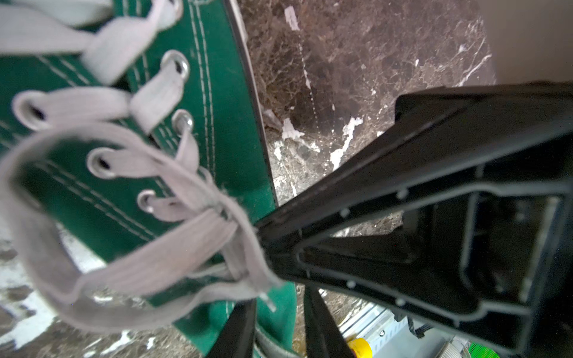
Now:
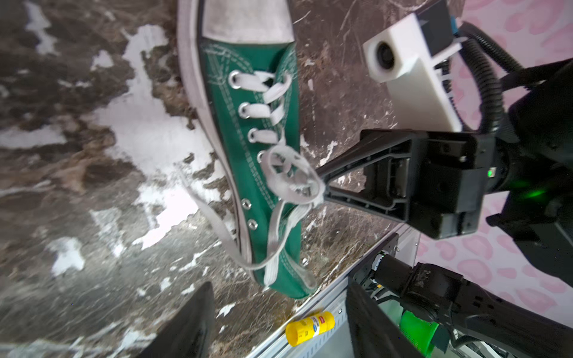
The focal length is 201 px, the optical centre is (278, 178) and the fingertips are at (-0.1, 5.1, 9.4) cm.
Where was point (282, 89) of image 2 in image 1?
[145, 32]
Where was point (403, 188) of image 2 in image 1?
[522, 275]
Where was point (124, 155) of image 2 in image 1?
out of view
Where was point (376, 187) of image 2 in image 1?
[428, 239]
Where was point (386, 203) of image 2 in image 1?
[456, 305]
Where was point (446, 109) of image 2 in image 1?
out of view
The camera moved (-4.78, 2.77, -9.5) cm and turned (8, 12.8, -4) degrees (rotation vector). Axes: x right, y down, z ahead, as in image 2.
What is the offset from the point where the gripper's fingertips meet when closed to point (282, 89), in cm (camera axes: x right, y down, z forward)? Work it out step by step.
Same point in image 1: (145, 32)
Lens distortion: small
Corrected for the turn = (145, 32) rotated by (-8, -12.8, 4) degrees = (98, 39)
Disparity in x = 98 - 282 = -184 px
Pixels from centre = 98 - 278 = -180 px
Depth = (focal length * move right - pixels from centre * move ahead) / disparity = (201 * (-4.78) - (-180) * (-9.5)) / (-184) = (-960.78 - 1710) / (-184) = -2670.78 / (-184) = 14.5 cm
Right of the camera ~ 0.3 cm
Down from the camera ~ -6.0 cm
Offset = (right, down, depth) - fingertips = (0.3, -6.0, 14.5) - (-0.1, 5.1, 9.4) = (0.4, -11.1, 5.1) cm
Between the fingers? no
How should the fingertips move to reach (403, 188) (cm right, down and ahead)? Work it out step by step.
Same point in image 1: (522, 275)
Lens distortion: small
Corrected for the turn = (522, 275) rotated by (-8, -12.8, 4) degrees = (439, 301)
Disparity in y = 301 - 188 = 113 px
Pixels from centre = 301 - 178 = 123 px
Depth = (focal length * move down - pixels from centre * move ahead) / disparity = (201 * 2.77 - 123 * (-9.5)) / 113 = (556.77 - (-1168.5)) / 113 = 1725.27 / 113 = 15.3 cm
Right of the camera = (x - centre x) * depth / focal length = (403 - 278) * 15.3 / 201 = 9.5 cm
Down from the camera = (y - centre y) * depth / focal length = (188 - 178) * 15.3 / 201 = 0.8 cm
Offset = (right, down, depth) - fingertips = (9.5, 0.8, 15.3) - (-0.1, 5.1, 9.4) = (9.6, -4.3, 5.9) cm
Between the fingers? no
